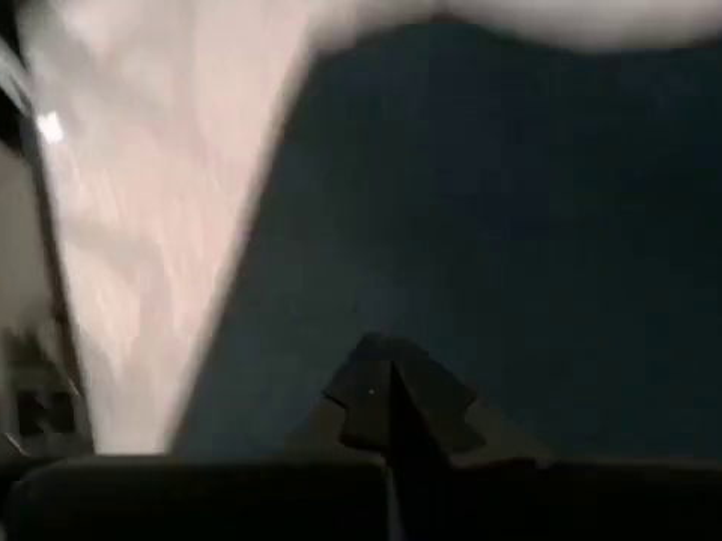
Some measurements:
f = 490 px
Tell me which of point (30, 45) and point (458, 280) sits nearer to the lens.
point (458, 280)
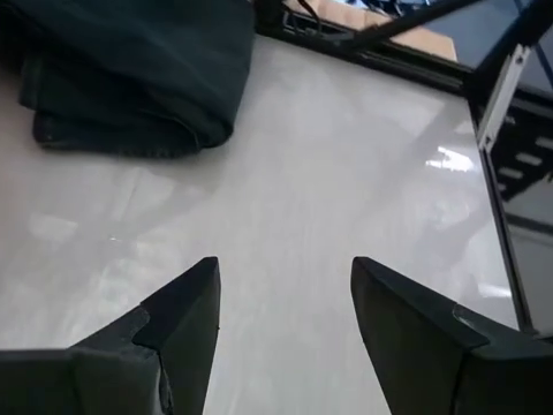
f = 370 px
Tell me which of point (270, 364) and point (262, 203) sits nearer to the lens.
point (270, 364)
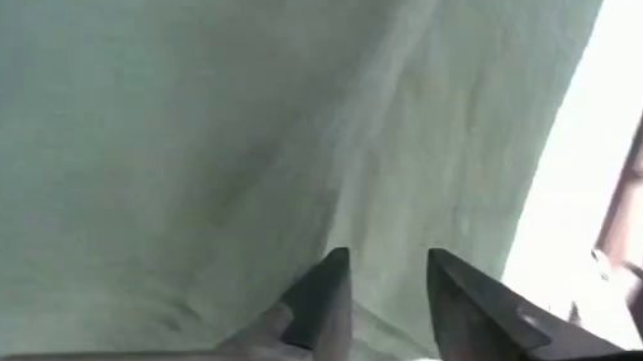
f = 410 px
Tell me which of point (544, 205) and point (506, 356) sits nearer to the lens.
point (506, 356)
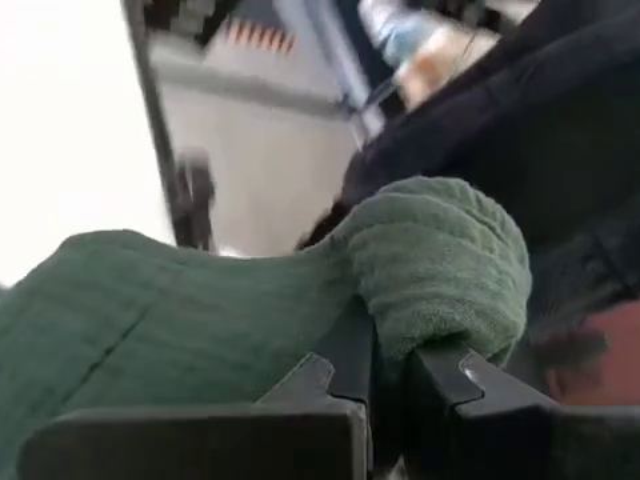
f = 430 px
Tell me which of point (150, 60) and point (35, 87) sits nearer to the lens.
point (35, 87)
